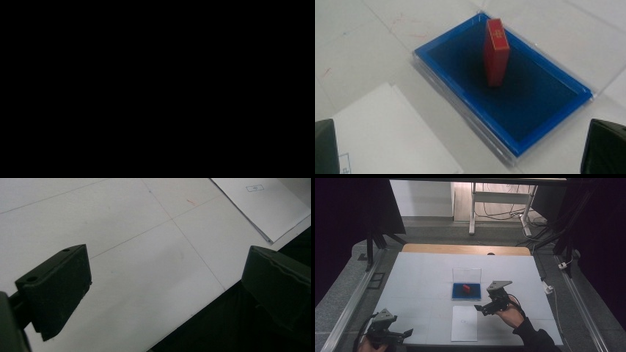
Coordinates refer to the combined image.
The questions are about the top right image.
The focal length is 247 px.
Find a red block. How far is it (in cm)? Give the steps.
Position in the image: (496, 50)
Edge pixels: (497, 18), (497, 86)
Size in pixels = 86 - 18 = 68 px
Actual size ≈ 5.1 cm
Depth = focal length * actual size / size in pixels = 247 * 5.1 / 68 = 18.5 cm
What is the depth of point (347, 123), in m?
0.21
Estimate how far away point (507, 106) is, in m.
0.19
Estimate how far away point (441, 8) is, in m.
0.28
